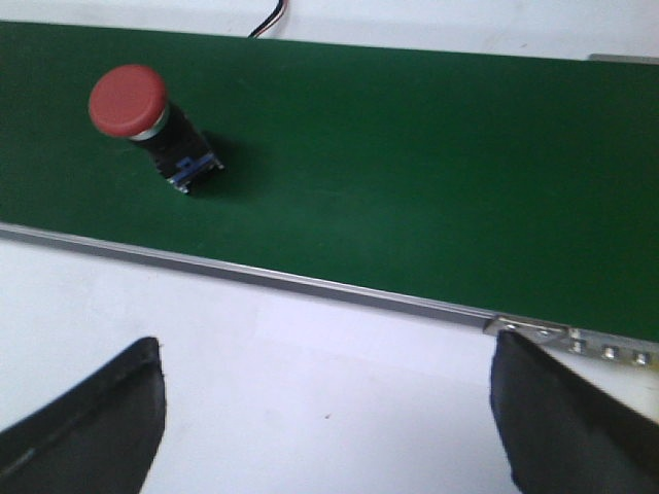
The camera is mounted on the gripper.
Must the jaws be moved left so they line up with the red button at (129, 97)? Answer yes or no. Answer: yes
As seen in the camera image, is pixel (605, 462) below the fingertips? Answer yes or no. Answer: yes
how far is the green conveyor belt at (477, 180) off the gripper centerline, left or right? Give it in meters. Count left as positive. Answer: -0.077
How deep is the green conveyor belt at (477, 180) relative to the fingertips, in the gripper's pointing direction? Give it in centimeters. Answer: 17.0
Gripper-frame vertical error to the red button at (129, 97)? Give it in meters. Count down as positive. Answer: -0.048
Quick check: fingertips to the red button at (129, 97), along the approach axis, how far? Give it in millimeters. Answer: 140
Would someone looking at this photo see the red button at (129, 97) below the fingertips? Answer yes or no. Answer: no
